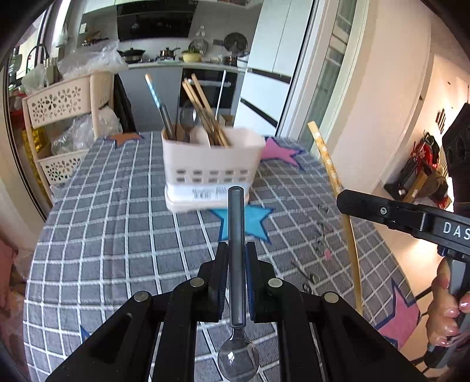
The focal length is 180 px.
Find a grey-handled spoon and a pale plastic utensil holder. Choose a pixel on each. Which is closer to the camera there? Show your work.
Grey-handled spoon: pixel (236, 235), depth ≈ 11.9 cm
Pale plastic utensil holder: pixel (211, 173), depth ≈ 27.3 cm
Comparison: 11.9 < 27.3
Answer: grey-handled spoon
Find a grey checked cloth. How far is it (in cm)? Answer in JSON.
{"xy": [117, 235], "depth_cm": 24.4}
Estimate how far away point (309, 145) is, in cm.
76.5
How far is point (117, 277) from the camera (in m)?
0.196
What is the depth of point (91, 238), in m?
0.225
